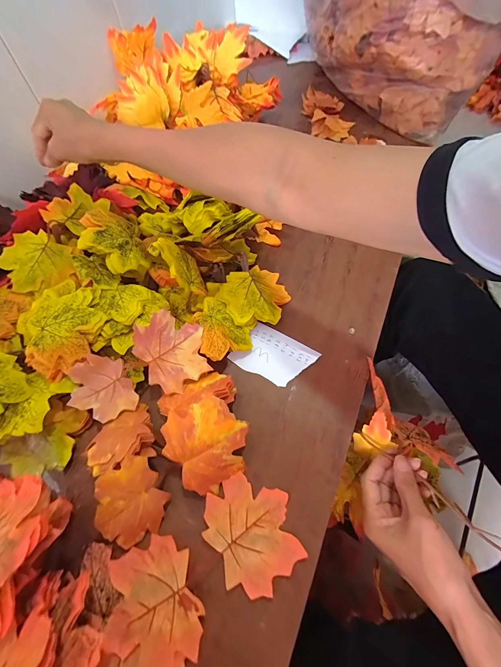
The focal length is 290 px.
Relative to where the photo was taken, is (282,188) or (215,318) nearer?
(282,188)

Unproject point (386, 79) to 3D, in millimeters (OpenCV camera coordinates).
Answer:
(267, -499, 570)

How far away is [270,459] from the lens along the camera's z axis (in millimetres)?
304

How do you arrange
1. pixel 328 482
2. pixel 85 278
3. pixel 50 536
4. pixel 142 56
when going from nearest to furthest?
1. pixel 50 536
2. pixel 328 482
3. pixel 85 278
4. pixel 142 56

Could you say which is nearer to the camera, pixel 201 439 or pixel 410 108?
pixel 201 439

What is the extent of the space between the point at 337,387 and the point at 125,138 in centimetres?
36.4

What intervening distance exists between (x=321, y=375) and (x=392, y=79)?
61.2 cm

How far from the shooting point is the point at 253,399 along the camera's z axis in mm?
340

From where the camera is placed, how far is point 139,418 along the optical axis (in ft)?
1.034

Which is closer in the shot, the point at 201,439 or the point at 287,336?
the point at 201,439

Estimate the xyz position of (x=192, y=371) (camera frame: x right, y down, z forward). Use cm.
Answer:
(-6.6, 4.4, 33.4)

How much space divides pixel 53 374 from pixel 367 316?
38.4 cm

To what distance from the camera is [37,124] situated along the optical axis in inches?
14.14

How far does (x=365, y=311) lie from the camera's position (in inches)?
15.49

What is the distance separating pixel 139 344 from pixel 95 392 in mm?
71

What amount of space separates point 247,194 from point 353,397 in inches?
9.76

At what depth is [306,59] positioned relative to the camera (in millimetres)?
770

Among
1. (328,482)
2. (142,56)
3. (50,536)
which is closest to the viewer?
(50,536)

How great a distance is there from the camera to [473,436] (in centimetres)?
44.7

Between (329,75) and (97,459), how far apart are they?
0.942 m

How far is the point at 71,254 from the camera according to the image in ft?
1.288

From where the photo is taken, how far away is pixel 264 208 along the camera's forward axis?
11.08 inches

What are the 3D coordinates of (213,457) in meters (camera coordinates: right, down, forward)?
(-0.036, 0.122, 0.286)
